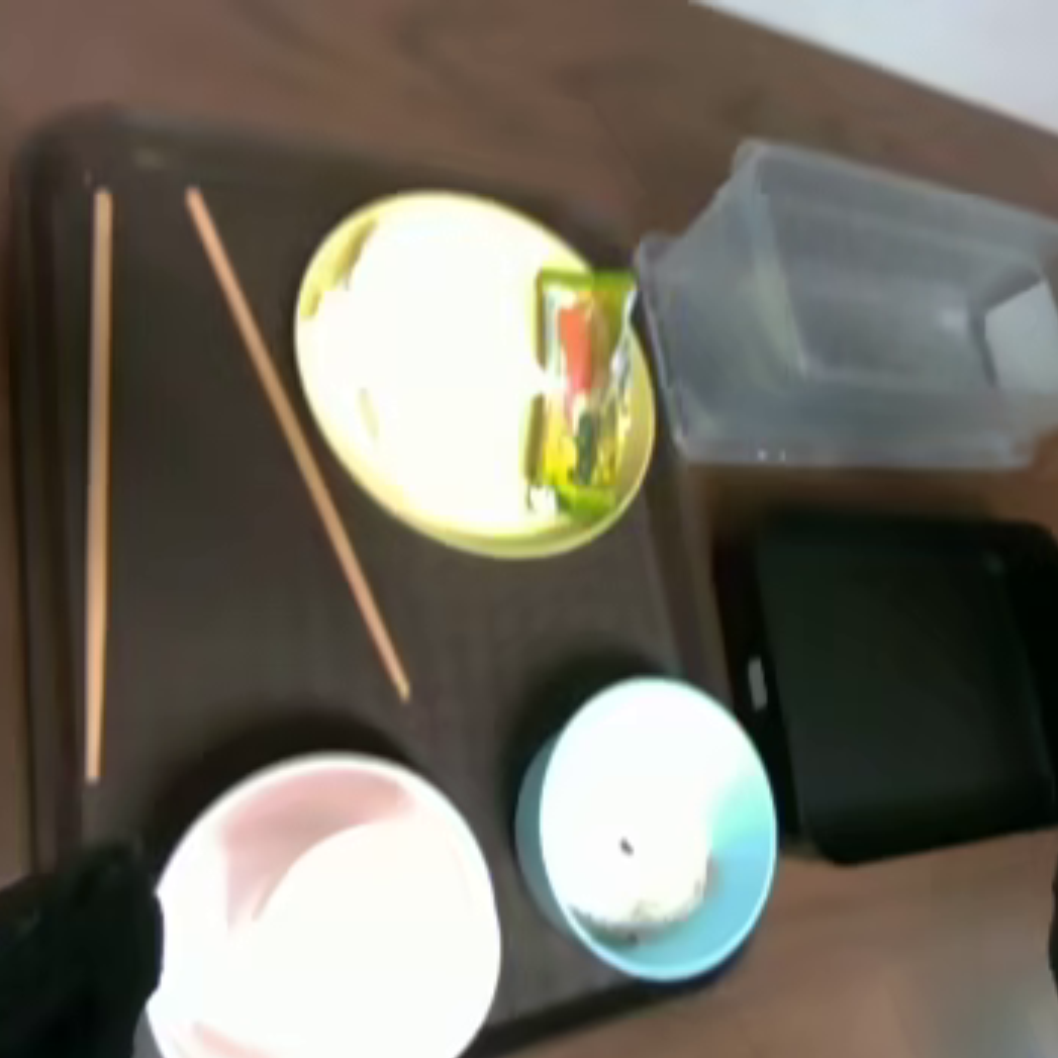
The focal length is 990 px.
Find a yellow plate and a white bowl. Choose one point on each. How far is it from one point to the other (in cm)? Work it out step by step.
Yellow plate: at (419, 368), depth ≈ 46.5 cm
White bowl: at (331, 950), depth ≈ 36.6 cm
Difference in the image plane ≈ 23.5 cm
Depth difference = 46.5 - 36.6 = 9.9 cm
Straight-line distance = √(difference in the image plane² + depth difference²) = √(23.5² + 9.9²) = 25.5 cm
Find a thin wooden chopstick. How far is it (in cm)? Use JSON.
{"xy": [198, 207], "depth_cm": 42.9}
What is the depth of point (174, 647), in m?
0.374
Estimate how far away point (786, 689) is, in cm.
53.0
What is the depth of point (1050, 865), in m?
0.605
